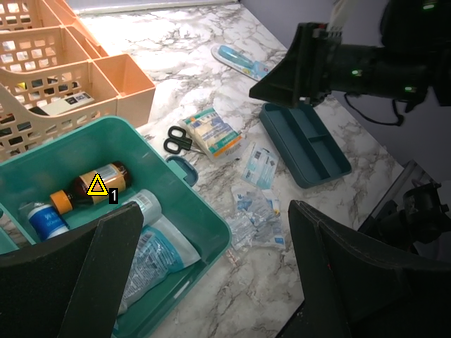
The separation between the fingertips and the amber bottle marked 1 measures 11 inches.
